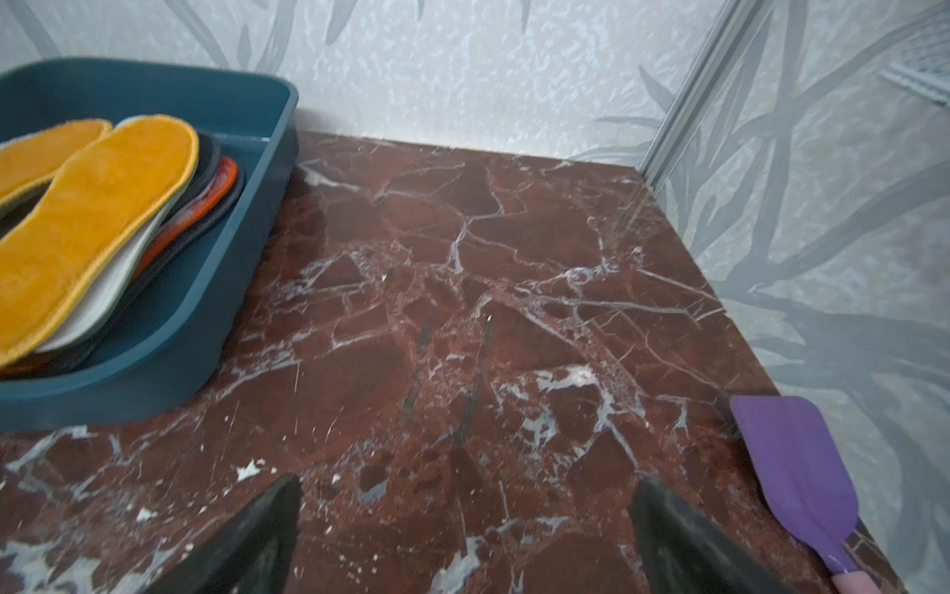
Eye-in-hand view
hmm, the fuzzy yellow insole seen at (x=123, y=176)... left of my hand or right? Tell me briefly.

Left, as far as I can tell.

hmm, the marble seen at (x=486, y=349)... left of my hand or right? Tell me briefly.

Right, as far as I can tell.

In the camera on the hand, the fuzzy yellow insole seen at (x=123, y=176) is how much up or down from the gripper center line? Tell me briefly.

Approximately 5.2 cm up.

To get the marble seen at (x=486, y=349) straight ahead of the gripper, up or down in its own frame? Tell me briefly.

The gripper should go down.

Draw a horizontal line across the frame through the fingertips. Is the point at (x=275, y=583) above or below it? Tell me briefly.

The point at (x=275, y=583) appears below the fingertips in the frame.

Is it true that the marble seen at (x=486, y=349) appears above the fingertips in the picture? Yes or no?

Yes.

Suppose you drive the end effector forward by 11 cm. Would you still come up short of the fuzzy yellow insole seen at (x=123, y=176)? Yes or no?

Yes

